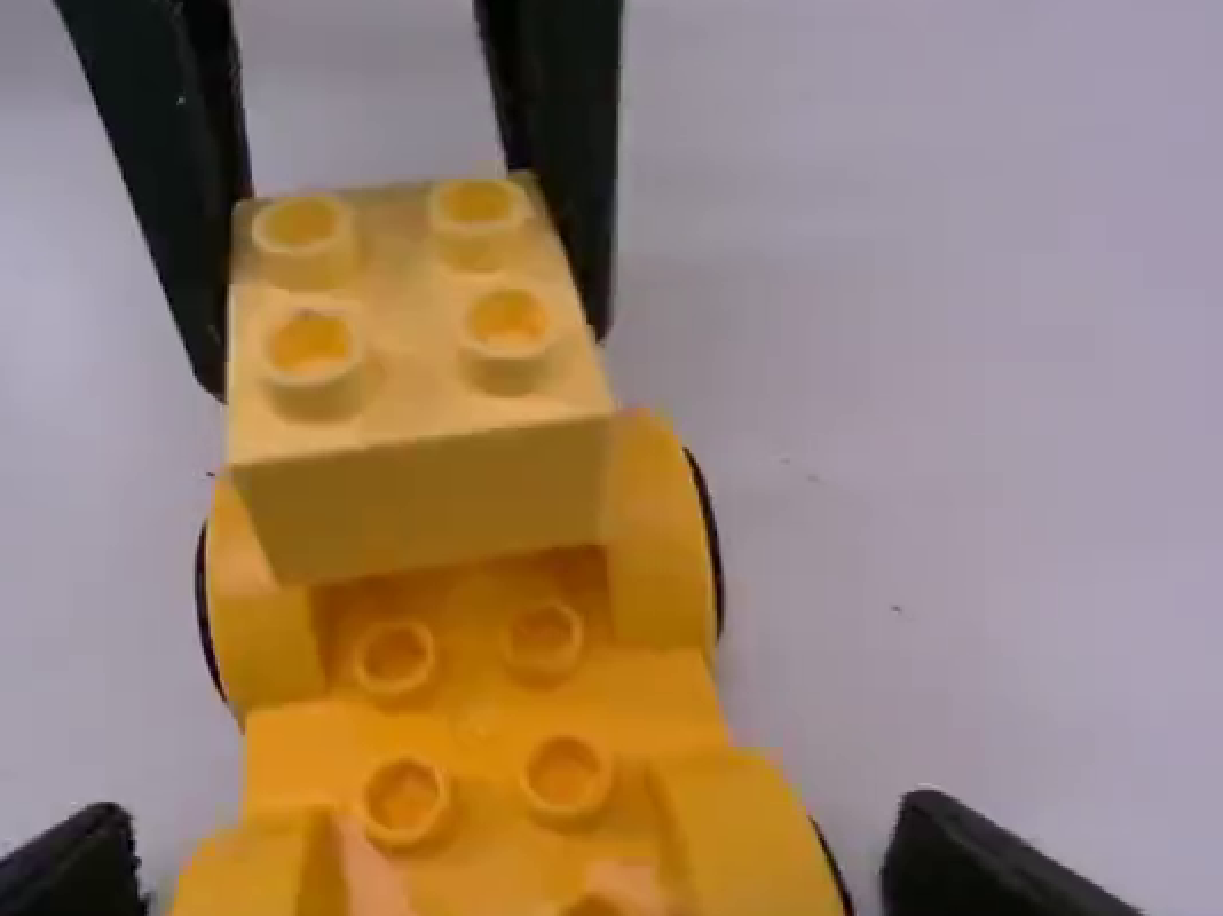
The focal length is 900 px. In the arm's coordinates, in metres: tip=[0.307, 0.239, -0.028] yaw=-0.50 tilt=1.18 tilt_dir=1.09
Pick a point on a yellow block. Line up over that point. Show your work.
Yellow block: pixel (443, 498)
Where the gripper would land: (517, 848)
Offset right in the image ~ -0.005 m
Offset up in the image ~ 0.017 m
Image right, in the arm's axes = (cos(yaw), sin(yaw)) = (cos(-0.50), sin(-0.50)) = (0.878, -0.479)
Image up, in the arm's axes = (-sin(yaw), cos(yaw)) = (0.479, 0.878)
Move = offset right * image right + offset up * image up = -0.005 * (0.878, -0.479) + 0.017 * (0.479, 0.878) = (0.004, 0.017) m
Goal = tip + move = (0.307, 0.239) + (0.004, 0.017) = (0.311, 0.256) m
Distance to move = sqrt(0.004**2 + 0.017**2) = 0.017 m
Already lined up (within 0.02 m)? 0.017 < 0.02, so yes
